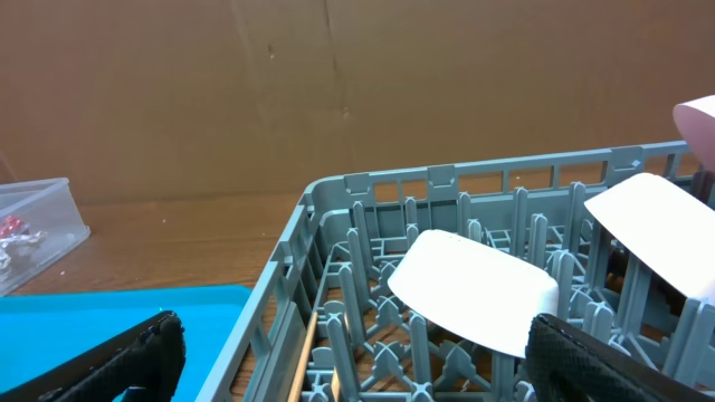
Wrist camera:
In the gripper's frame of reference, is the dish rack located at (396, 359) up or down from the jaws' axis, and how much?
14.9 cm down.
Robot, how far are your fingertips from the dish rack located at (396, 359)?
19.6 cm.
